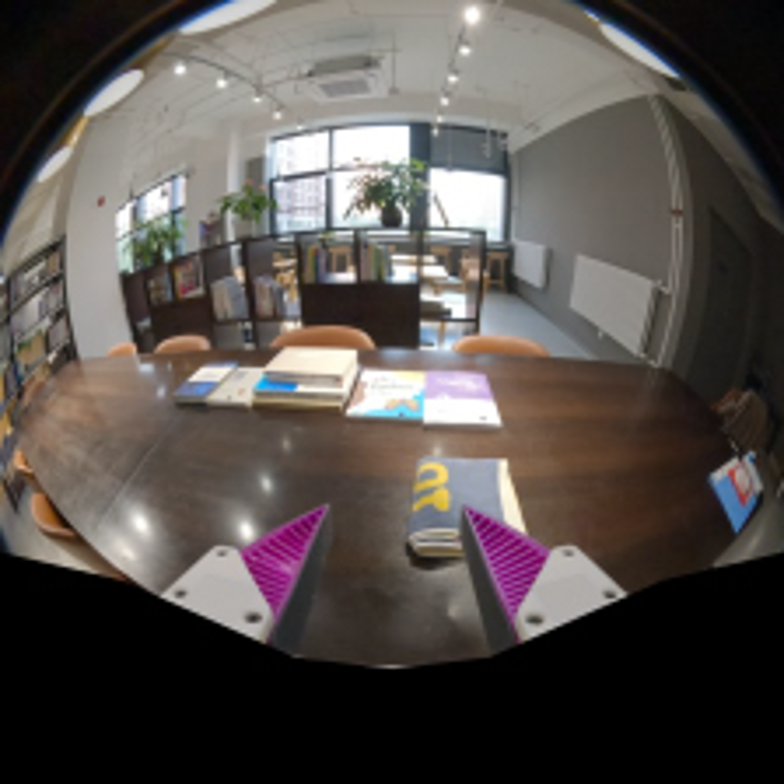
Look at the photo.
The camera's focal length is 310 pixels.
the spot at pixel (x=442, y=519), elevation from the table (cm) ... 4.9
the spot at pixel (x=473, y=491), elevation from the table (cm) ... 4.6
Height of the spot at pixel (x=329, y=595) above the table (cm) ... 0.0
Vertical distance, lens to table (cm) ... 43.7
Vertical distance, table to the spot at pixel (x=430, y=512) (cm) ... 5.0
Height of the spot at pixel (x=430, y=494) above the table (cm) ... 5.2
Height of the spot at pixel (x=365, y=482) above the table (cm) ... 0.0
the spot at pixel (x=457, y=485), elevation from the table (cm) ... 5.1
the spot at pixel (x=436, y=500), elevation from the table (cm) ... 5.3
